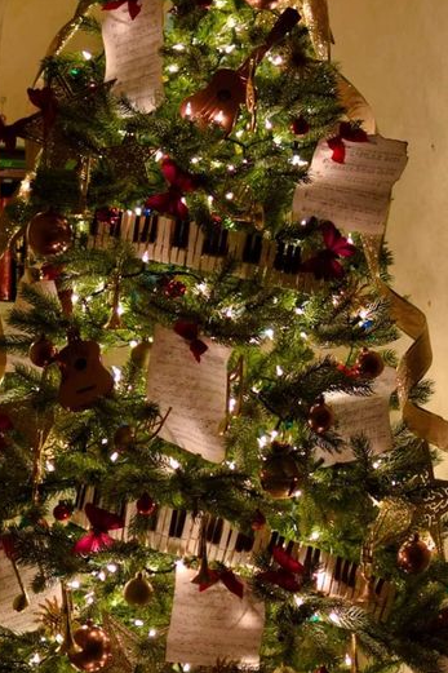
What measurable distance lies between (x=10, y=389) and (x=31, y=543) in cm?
29

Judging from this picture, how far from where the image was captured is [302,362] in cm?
294

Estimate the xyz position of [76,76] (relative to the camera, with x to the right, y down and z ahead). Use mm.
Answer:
(-257, -453, 2960)

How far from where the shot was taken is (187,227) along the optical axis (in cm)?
287

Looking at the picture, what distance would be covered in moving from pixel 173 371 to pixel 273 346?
26cm

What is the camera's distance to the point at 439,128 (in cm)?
361

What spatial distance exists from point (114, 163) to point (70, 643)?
0.83 meters

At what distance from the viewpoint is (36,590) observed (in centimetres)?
279

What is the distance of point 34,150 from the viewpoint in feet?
9.77

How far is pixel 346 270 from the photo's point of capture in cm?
293

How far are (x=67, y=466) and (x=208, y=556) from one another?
11.4 inches

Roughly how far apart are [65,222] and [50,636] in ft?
2.35

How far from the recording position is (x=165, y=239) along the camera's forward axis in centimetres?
287

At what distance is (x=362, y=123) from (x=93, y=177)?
18.9 inches

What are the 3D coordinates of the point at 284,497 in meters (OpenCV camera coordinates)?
(0.10, 0.28, 2.84)

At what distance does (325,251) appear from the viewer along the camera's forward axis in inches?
113

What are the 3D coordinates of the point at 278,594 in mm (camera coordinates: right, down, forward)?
(92, 441, 2818)

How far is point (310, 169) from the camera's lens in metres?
2.91
